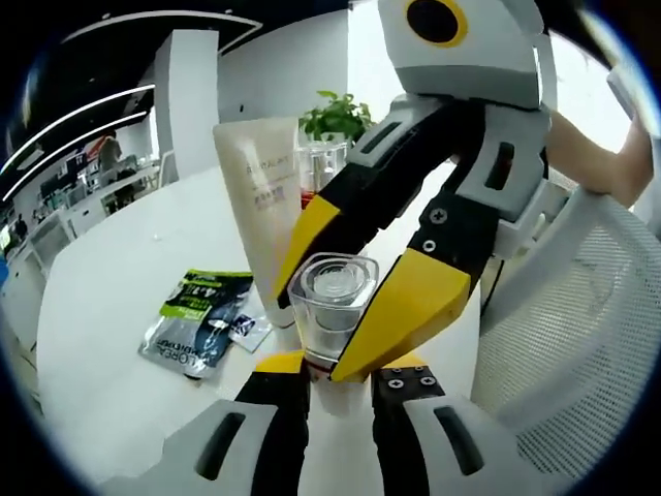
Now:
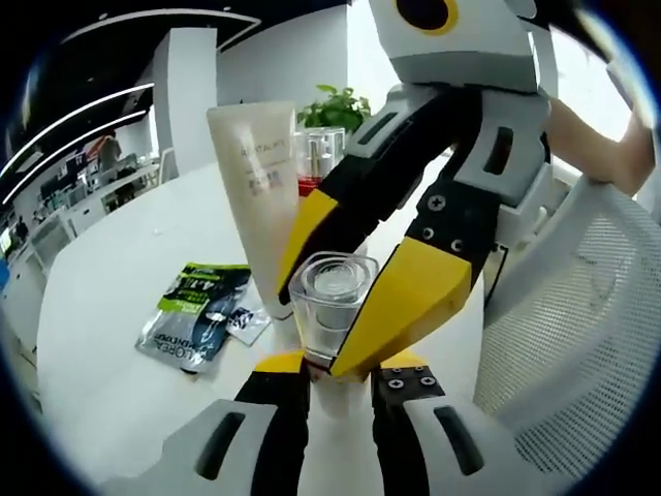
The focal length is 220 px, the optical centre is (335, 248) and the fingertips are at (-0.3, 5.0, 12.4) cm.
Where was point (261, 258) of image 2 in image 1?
[264, 269]
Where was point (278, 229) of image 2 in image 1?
[281, 241]
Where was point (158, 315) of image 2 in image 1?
[160, 321]
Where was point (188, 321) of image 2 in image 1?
[191, 328]
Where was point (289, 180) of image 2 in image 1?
[292, 194]
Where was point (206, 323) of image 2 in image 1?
[208, 330]
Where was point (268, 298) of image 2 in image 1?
[269, 304]
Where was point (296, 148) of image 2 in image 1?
[299, 162]
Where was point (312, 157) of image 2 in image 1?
[315, 171]
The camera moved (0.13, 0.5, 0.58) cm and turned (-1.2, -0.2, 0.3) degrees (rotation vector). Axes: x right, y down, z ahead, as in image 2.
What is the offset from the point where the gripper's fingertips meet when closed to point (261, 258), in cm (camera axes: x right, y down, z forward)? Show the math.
Match in image 1: (264, 269)
Lens distortion: small
With the camera's turn undone = (264, 269) rotated by (1.2, 0.2, -0.3) degrees = (265, 265)
Disparity in y = 265 − 258 = 7 px, too small to triangulate
Depth ≈ 13.4 cm
Right of the camera = (x − centre x) × depth ÷ focal length = (261 − 335) × 13.4 ÷ 220 = -4.5 cm
Down from the camera = (y − centre y) × depth ÷ focal length = (258 − 248) × 13.4 ÷ 220 = 0.6 cm
From the fingertips = (right, down, depth) − fingertips = (-4.5, 0.6, 13.4) − (-0.3, 5.0, 12.4) = (-4.2, -4.4, 1.0) cm
Between the fingers? no
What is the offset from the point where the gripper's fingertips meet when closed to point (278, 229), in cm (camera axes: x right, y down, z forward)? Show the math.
Match in image 1: (281, 241)
Lens distortion: small
With the camera's turn undone = (281, 241) rotated by (1.2, 0.2, -0.3) degrees = (282, 237)
Disparity in y = 237 − 229 = 8 px, too small to triangulate
Depth ≈ 13.2 cm
Right of the camera = (x − centre x) × depth ÷ focal length = (278 − 335) × 13.2 ÷ 220 = -3.4 cm
Down from the camera = (y − centre y) × depth ÷ focal length = (229 − 248) × 13.2 ÷ 220 = -1.1 cm
From the fingertips = (right, down, depth) − fingertips = (-3.4, -1.1, 13.2) − (-0.3, 5.0, 12.4) = (-3.1, -6.1, 0.8) cm
Between the fingers? no
